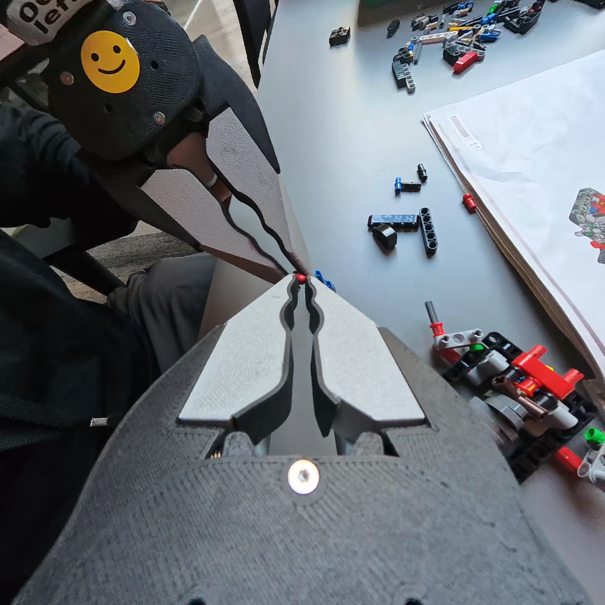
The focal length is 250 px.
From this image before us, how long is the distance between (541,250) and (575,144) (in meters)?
0.105

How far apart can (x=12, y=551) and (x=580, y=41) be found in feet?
2.095

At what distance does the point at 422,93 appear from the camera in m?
0.263

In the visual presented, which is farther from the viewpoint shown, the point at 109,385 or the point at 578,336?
the point at 109,385

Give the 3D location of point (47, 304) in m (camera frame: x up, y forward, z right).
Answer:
(-0.002, 0.248, -0.249)

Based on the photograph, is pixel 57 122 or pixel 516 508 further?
pixel 57 122

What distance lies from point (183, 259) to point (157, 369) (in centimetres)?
18.9

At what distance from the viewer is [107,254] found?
4.839 ft

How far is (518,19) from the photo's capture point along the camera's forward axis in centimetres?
26.1

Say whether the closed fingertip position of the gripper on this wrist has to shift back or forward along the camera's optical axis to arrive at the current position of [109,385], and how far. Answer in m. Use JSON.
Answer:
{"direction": "forward", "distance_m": 0.115}

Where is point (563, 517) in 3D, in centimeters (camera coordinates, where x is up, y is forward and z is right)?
(-10.1, 12.0, 12.3)

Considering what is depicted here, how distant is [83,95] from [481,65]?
344mm

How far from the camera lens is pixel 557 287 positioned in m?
0.145

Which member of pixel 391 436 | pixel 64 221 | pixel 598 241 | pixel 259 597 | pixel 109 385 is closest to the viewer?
pixel 259 597

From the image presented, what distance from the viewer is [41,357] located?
0.230 m

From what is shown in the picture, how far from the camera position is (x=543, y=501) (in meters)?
0.124

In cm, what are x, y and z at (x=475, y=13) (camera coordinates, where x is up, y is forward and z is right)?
(33.0, 28.9, 19.8)

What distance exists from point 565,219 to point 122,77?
266mm

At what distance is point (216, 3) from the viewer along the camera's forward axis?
109.91 inches

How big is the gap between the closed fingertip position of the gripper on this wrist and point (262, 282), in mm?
81

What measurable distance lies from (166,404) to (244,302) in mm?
157

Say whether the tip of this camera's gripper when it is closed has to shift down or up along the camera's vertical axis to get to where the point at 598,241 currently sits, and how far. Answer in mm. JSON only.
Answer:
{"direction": "up", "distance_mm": 23}

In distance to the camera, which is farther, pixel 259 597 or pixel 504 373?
pixel 504 373

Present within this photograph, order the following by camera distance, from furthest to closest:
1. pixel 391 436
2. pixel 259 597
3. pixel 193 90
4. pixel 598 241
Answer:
1. pixel 598 241
2. pixel 193 90
3. pixel 391 436
4. pixel 259 597

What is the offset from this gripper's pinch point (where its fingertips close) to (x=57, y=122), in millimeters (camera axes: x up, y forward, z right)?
(182, 123, -266)

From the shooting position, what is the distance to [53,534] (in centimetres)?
21.5

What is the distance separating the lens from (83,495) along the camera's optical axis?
5.0cm
